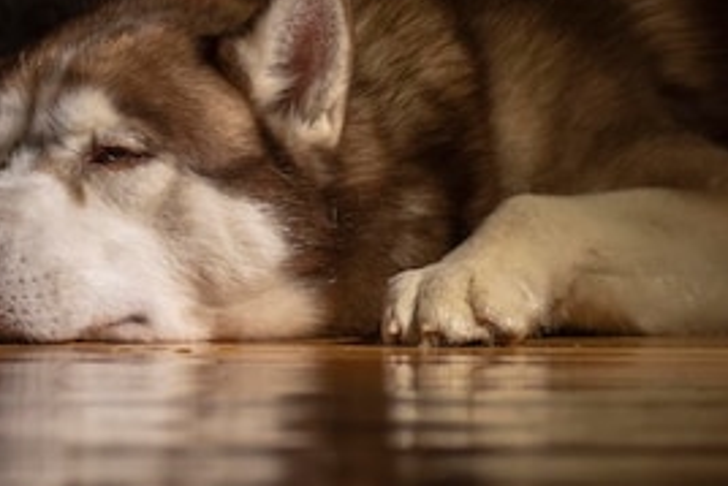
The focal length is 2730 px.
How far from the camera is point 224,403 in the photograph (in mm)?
1638

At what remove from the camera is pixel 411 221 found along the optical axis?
8.88ft

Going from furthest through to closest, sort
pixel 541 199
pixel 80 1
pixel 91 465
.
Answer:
pixel 80 1
pixel 541 199
pixel 91 465

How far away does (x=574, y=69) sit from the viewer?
286cm

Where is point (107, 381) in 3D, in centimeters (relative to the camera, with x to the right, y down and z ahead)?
(-18, 9, 187)

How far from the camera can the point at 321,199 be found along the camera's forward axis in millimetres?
2662

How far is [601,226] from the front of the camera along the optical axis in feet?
8.54

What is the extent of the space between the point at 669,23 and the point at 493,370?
1.03 meters

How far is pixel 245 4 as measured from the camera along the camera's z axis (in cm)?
284

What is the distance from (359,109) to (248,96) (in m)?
0.13

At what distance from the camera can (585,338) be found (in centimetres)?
267

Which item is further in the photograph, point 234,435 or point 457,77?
point 457,77

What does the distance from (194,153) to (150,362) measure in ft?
1.65

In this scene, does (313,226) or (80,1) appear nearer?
(313,226)

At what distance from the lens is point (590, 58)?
287cm

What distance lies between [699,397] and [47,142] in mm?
1059

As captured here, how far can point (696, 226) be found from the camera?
106 inches

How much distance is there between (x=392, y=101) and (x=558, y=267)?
0.32 metres

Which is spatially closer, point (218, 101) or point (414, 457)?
point (414, 457)

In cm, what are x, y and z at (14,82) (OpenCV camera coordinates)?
(-34, -16, 267)

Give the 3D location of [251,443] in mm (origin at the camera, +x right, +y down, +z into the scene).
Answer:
(-54, 96, 1314)

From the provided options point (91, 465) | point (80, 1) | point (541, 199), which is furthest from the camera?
point (80, 1)

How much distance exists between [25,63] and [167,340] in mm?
336
